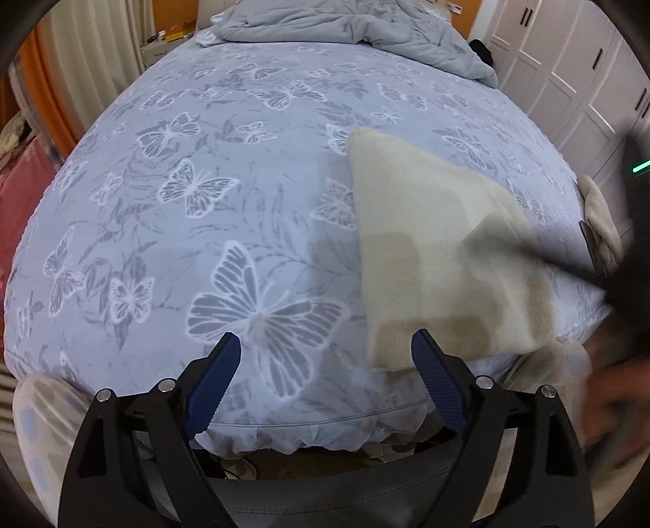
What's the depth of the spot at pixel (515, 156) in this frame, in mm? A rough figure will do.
474 millimeters.
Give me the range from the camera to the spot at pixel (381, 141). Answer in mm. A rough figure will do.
269 millimeters.
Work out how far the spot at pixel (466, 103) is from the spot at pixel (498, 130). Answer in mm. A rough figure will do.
151 millimeters.
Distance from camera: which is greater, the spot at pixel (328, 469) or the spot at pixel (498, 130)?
The spot at pixel (498, 130).
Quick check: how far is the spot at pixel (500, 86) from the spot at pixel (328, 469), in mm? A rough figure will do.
2692 millimeters.
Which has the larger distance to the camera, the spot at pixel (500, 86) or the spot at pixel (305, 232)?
The spot at pixel (500, 86).
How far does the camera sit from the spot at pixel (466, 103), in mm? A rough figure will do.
594 millimeters.
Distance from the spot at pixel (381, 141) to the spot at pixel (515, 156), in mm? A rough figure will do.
502 millimeters.
